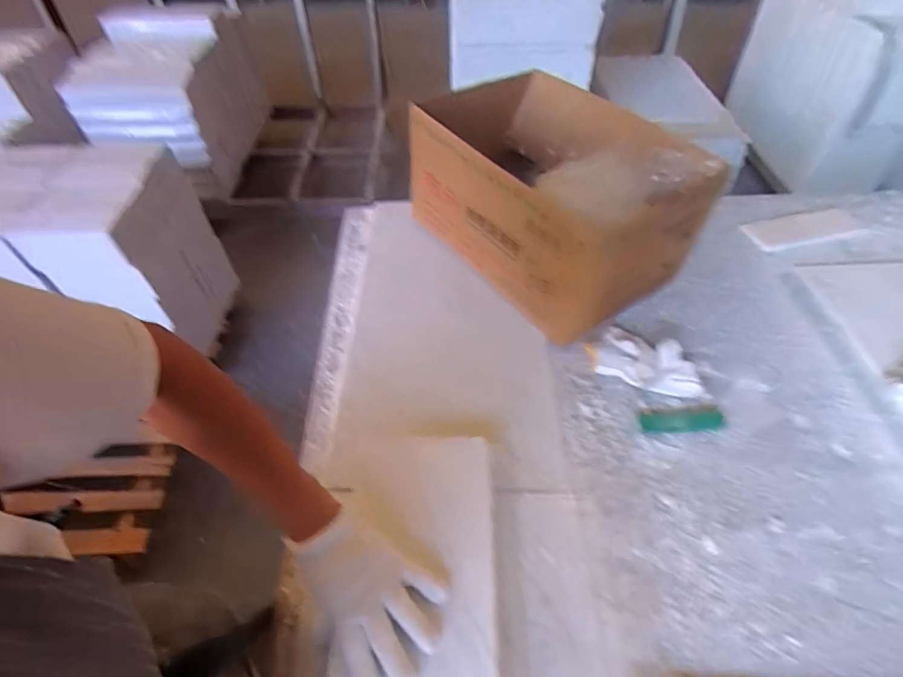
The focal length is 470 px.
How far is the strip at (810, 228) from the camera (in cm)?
92.5
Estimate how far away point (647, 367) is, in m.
0.67
